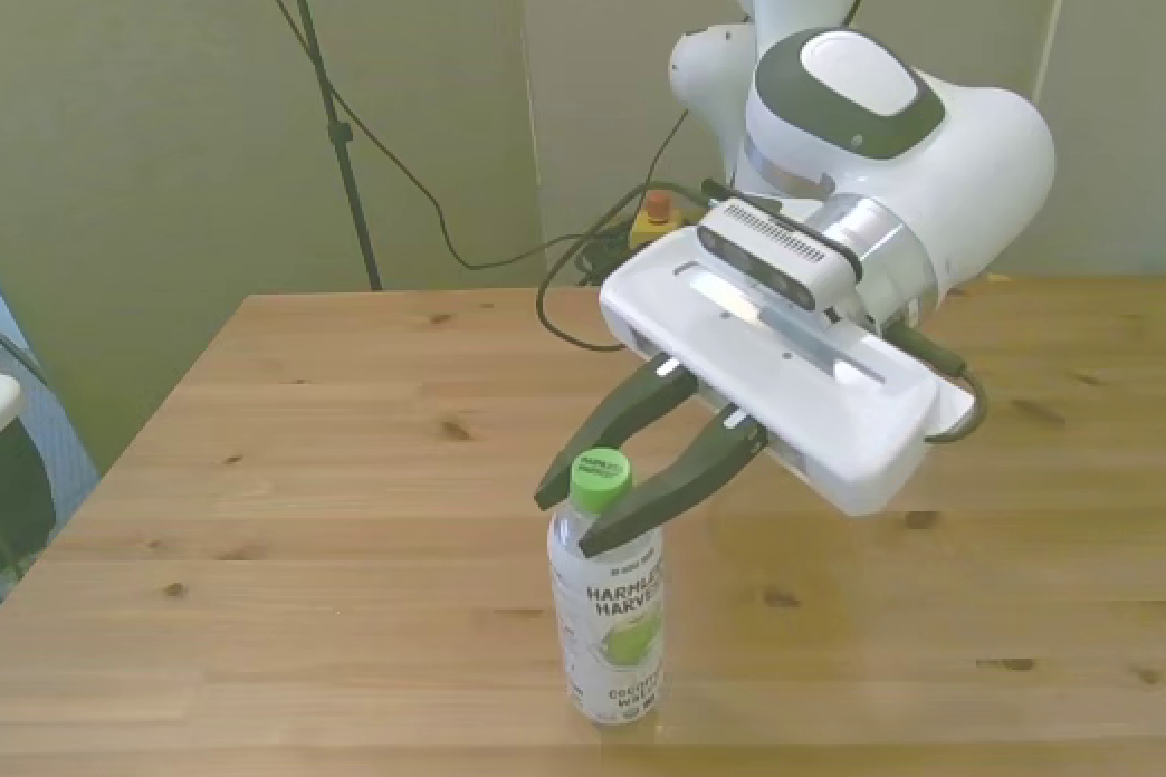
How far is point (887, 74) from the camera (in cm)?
47.6
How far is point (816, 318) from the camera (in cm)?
44.0
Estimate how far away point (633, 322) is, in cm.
48.0
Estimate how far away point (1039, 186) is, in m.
0.483
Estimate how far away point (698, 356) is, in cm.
44.9
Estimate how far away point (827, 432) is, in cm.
39.8
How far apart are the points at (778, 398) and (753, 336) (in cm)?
4.4
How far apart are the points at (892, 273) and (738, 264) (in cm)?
8.3
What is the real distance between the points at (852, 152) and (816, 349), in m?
0.114
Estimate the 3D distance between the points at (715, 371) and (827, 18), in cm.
34.0
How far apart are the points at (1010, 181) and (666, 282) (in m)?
0.192
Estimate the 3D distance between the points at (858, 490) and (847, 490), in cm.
0.5
